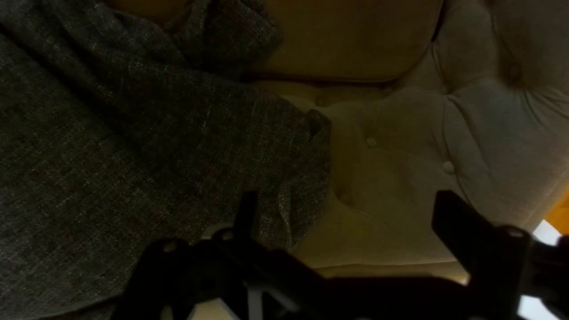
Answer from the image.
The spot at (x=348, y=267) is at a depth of 46.2 centimeters.
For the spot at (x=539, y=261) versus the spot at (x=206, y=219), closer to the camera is the spot at (x=539, y=261).
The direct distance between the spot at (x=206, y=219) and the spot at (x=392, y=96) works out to 39.5 centimeters.
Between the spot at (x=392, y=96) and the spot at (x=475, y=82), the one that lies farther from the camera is the spot at (x=392, y=96).
